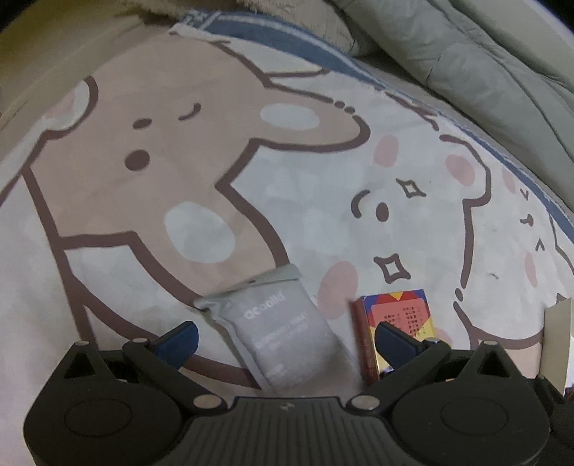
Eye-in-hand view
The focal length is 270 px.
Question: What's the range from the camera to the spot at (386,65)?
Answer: about 16.3 inches

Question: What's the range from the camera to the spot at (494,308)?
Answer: about 8.5 inches

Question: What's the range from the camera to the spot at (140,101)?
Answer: about 8.9 inches

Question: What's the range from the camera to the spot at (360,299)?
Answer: about 7.4 inches

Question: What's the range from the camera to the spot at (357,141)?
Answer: about 10.4 inches

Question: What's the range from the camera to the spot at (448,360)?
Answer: about 3.2 inches

